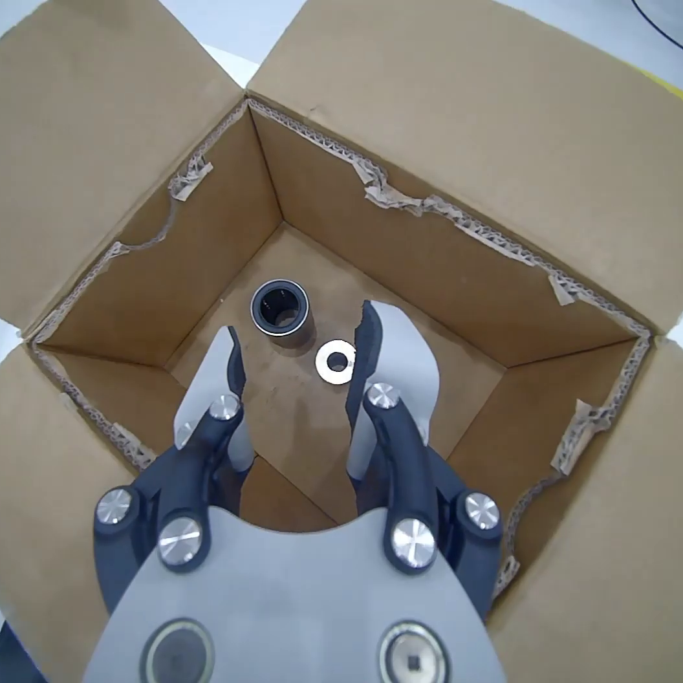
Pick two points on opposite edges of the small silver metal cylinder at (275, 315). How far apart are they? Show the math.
Actual size ~ 4.9 cm
Edges: (253, 321), (310, 308)
Size in pixels = sqrt((310 - 253)**2 + (321 - 308)**2) = 58 px
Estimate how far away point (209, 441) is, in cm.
8.1
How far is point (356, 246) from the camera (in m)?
0.295
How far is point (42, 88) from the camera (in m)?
0.167
